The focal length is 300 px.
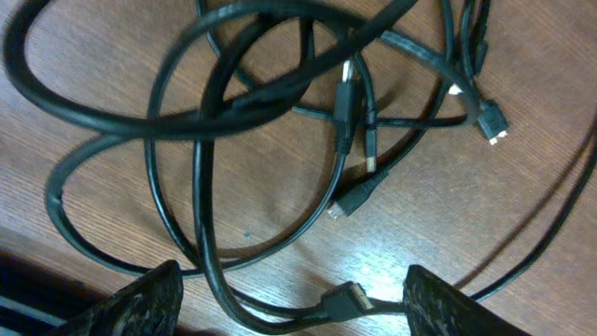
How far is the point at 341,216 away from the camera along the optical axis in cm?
20.2

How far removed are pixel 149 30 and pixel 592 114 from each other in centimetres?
29.0

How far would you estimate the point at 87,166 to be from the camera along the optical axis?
0.590 ft

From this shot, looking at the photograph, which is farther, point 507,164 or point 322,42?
point 507,164

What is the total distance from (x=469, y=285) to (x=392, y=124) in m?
0.137

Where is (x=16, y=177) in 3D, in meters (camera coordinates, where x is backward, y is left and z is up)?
(-0.178, 0.166, -0.006)

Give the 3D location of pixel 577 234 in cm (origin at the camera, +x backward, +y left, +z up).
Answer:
(-22.3, -21.0, -5.0)

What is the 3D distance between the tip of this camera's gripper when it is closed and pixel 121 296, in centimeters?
4.8

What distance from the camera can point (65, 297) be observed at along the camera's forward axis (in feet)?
0.628

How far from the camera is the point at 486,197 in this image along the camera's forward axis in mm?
210

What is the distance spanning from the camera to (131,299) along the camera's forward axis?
0.222ft

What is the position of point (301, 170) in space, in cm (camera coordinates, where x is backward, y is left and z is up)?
(-19.3, -0.4, -0.2)

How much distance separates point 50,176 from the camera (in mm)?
177

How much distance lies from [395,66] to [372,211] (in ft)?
0.307

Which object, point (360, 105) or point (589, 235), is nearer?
point (360, 105)

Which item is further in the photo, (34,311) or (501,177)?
(501,177)

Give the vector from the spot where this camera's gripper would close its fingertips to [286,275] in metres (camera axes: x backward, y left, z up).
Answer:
(-0.112, 0.006, -0.039)

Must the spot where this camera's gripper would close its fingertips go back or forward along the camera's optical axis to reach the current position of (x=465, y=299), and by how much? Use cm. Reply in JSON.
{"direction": "back", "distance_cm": 2.6}

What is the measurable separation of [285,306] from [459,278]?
128 mm

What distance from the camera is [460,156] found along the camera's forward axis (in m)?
0.202

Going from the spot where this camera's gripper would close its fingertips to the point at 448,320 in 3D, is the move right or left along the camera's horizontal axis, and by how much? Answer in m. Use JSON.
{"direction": "right", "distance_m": 0.035}

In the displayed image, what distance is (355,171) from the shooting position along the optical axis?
0.197m

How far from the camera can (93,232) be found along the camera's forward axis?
0.618 feet

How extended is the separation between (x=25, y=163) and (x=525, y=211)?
0.328 meters

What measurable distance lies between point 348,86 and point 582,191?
193 mm
